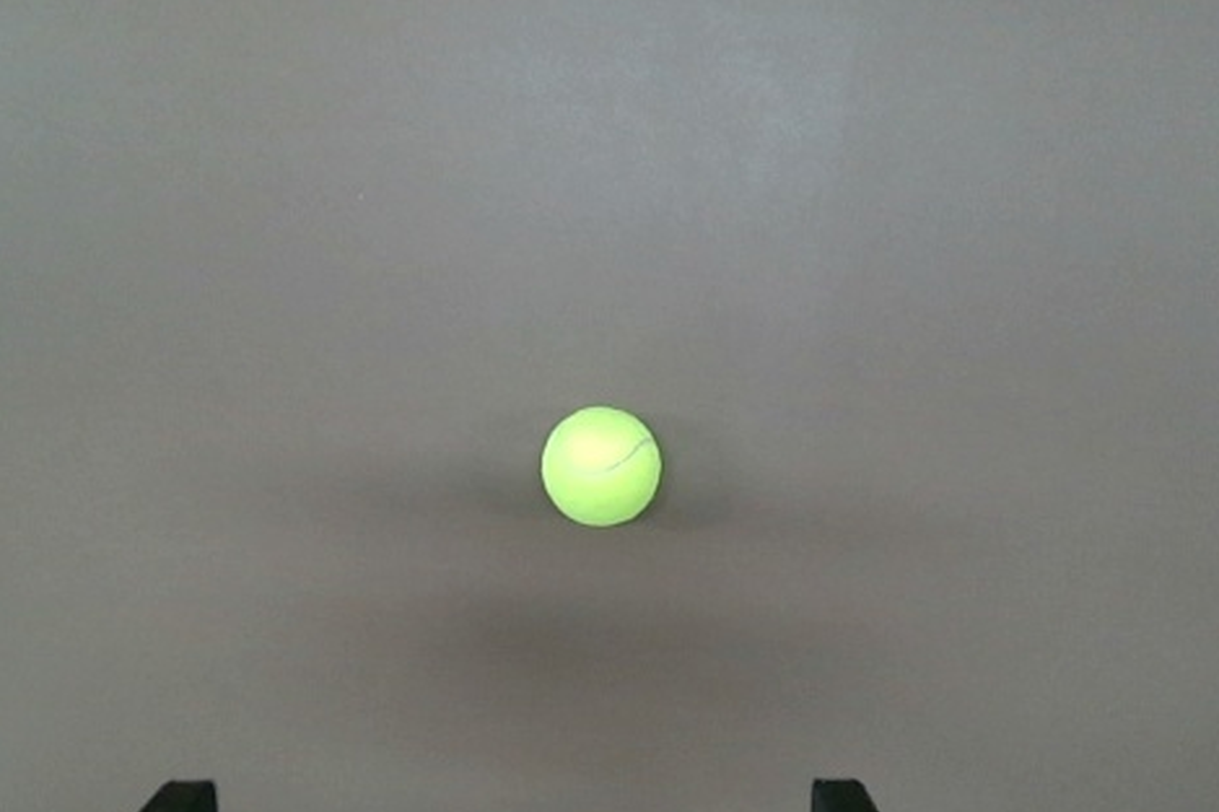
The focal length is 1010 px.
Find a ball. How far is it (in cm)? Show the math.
Pixel: (600, 463)
Edges: (540, 466), (662, 466)
Size in the image = 662 − 540 = 122 px
True size ≈ 6.6 cm
Depth = focal length × true size / size in the image = 1010 × 6.6 / 122 = 54.6 cm
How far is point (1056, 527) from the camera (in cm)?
57.2
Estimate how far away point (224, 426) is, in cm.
60.5
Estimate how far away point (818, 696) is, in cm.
60.2
